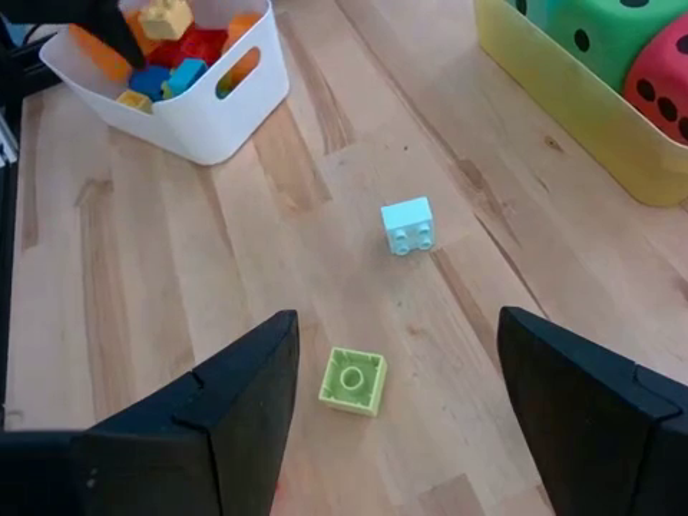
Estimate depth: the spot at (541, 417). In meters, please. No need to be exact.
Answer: 0.09 m.
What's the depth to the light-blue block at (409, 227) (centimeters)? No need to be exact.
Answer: 31 cm.
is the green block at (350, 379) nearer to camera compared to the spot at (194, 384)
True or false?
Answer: False.
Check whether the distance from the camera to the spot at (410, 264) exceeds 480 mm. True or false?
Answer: False.
